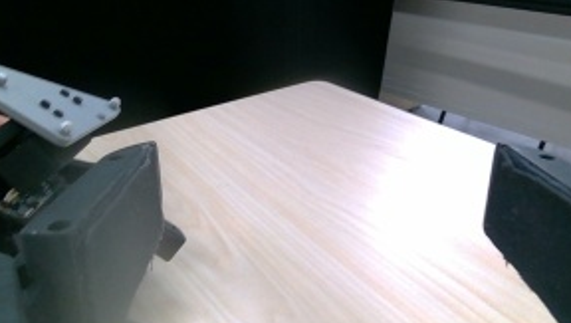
how far away is point [115, 38] from the camera in this shot
In cm, please. Answer: It's 125 cm away.
how far away is point [336, 2] from the camera in this shot
In cm, please. Answer: It's 141 cm away.
how far away is point [145, 316] from the camera in this shot
In cm, please. Answer: It's 28 cm away.
how far away is point [558, 60] from the camera in this shot
In cm, please. Answer: It's 128 cm away.
how far away is point [147, 290] from the camera in this shot
In cm, please. Answer: It's 30 cm away.
how far away is point [373, 2] from the camera in this shot
In cm, please. Answer: It's 131 cm away.
